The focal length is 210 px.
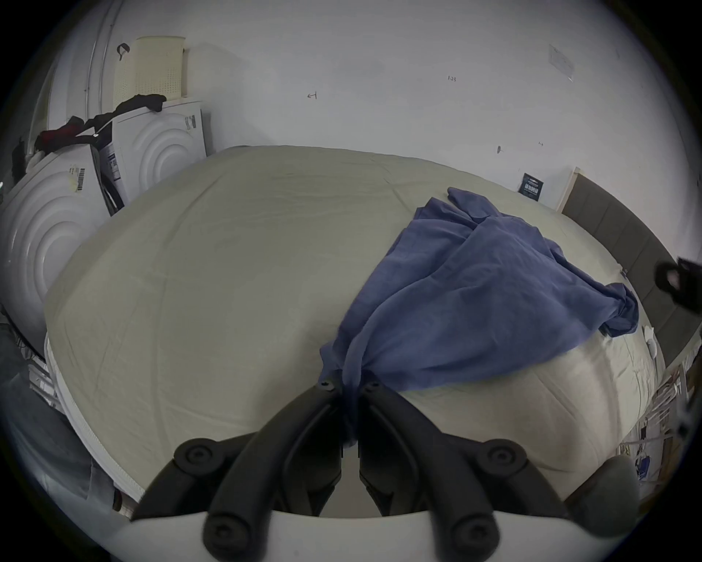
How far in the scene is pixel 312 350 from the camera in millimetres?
163

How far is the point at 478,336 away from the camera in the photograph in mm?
165

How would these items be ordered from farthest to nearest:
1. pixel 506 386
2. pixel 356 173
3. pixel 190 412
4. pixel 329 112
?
pixel 329 112
pixel 356 173
pixel 506 386
pixel 190 412

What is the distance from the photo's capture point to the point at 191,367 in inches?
5.26

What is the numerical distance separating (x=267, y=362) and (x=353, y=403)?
9.1 centimetres

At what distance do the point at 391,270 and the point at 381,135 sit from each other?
3.049 feet

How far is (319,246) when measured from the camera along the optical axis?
0.258m

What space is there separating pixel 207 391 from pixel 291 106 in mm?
1157

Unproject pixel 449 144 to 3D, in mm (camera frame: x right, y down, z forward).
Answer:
(487, -680, 807)

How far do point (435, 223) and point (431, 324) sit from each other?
183 millimetres

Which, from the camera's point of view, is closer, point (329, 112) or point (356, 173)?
point (356, 173)

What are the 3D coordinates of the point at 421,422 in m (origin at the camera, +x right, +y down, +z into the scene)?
(0.025, 0.051, 0.061)

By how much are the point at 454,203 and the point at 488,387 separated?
39.5cm

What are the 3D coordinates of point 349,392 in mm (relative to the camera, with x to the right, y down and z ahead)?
(-1, 55, 94)

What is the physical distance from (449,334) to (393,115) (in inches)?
40.22

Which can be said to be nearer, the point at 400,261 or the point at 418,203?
the point at 400,261

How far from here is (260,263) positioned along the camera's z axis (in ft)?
0.747

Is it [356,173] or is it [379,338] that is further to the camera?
[356,173]

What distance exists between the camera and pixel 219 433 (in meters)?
0.104

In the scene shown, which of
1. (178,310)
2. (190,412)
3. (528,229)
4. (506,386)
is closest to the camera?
(190,412)

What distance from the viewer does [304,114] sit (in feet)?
2.575

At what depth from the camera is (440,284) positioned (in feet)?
0.675

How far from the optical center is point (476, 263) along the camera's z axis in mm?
234
